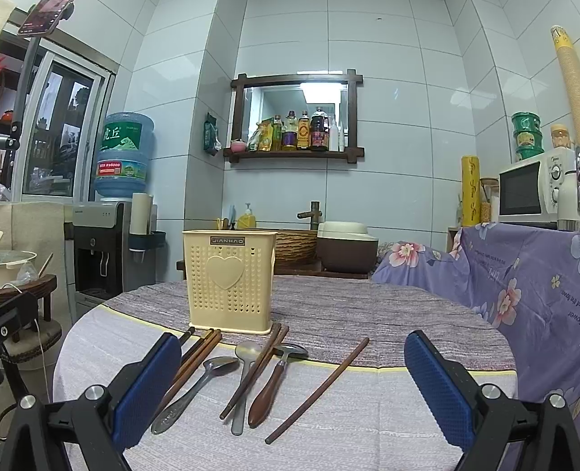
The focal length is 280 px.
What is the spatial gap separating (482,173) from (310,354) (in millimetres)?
1470

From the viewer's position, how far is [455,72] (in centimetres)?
129.0

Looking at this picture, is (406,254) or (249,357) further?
(406,254)

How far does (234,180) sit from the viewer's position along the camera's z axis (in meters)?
1.556

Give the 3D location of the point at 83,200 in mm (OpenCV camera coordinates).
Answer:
(-1028, -193, 1099)

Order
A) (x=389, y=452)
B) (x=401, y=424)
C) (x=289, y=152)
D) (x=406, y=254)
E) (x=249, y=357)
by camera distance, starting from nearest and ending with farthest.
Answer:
(x=389, y=452) < (x=401, y=424) < (x=249, y=357) < (x=406, y=254) < (x=289, y=152)

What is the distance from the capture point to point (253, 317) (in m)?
0.402

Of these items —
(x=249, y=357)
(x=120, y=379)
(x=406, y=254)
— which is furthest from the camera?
(x=406, y=254)

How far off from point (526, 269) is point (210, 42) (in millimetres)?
1704

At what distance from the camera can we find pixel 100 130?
111.6cm

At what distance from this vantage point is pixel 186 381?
0.252 metres

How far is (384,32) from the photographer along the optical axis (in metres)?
1.361

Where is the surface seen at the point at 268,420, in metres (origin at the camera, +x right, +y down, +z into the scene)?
(-0.019, 0.159, 0.200)

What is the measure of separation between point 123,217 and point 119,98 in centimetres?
78.9

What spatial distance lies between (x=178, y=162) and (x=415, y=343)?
1.280 metres

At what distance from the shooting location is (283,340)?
0.381 meters

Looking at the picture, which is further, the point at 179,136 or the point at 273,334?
the point at 179,136

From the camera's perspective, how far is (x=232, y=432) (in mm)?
180

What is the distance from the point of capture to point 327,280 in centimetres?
82.7

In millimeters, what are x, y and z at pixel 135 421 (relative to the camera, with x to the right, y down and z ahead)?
(-46, 54, 59)

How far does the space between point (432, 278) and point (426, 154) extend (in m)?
0.805

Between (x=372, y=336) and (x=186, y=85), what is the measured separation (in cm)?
135.5

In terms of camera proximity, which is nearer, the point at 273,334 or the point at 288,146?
the point at 273,334
